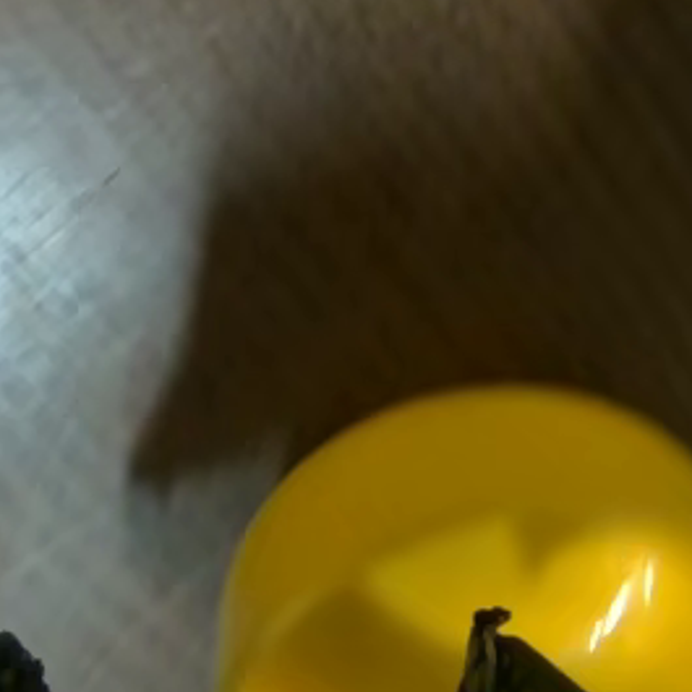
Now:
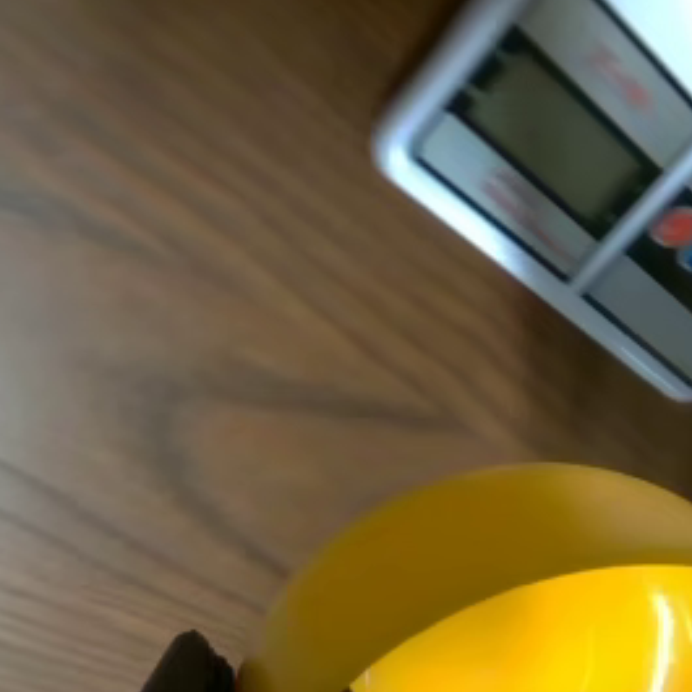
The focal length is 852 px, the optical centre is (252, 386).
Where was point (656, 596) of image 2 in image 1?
moved
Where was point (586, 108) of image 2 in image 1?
out of view
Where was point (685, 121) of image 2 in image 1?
out of view
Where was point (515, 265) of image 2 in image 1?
out of view
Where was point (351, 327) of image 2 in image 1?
out of view
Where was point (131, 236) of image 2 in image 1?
out of view
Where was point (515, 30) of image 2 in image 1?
out of view
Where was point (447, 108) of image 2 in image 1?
out of view
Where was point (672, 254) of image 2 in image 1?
out of view
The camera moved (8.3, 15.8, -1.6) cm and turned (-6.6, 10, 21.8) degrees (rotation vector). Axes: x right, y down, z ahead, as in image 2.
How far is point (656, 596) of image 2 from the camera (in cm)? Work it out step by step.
In image 1: it moved, so can't triangulate
Depth by eye ≈ 10.0 cm
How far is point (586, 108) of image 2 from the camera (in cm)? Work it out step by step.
In image 1: out of view, so can't triangulate
Depth by eye ≈ 21.2 cm
